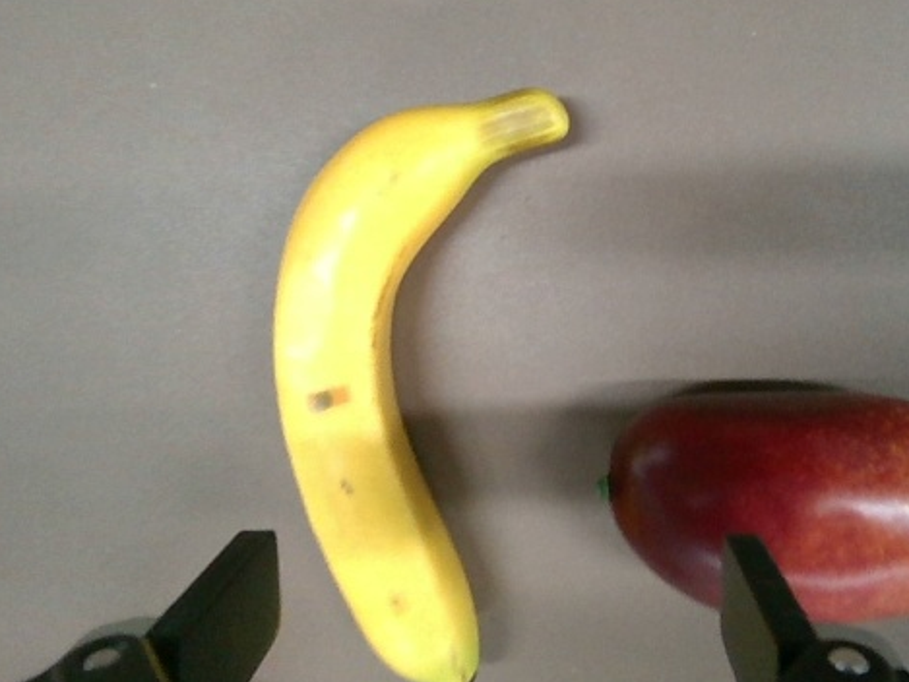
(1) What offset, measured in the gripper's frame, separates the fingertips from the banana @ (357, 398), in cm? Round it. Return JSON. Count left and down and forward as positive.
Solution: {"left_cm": 5, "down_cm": -3, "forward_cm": 6}
